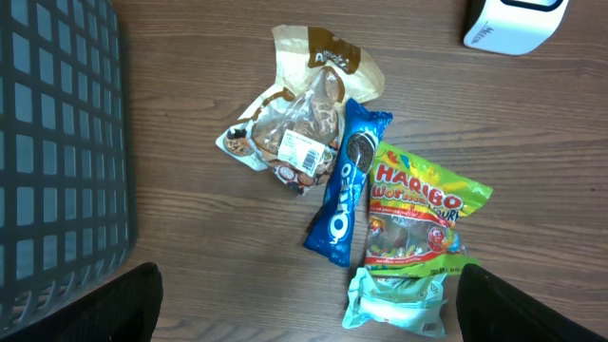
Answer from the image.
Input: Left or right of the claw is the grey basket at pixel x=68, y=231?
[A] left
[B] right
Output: A
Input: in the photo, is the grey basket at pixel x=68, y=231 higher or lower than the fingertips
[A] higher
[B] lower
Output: A
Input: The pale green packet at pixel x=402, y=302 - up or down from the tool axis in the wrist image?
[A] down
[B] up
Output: A
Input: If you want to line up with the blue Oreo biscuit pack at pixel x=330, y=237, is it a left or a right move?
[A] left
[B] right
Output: B
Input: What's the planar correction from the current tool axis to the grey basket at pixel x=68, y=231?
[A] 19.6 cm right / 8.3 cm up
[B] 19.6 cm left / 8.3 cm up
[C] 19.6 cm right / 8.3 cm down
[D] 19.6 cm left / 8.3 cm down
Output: D
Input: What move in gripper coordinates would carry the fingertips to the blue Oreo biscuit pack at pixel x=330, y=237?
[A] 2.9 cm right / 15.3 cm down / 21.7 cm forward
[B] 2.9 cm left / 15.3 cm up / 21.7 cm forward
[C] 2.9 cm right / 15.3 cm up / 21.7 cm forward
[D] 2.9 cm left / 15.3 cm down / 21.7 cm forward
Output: A
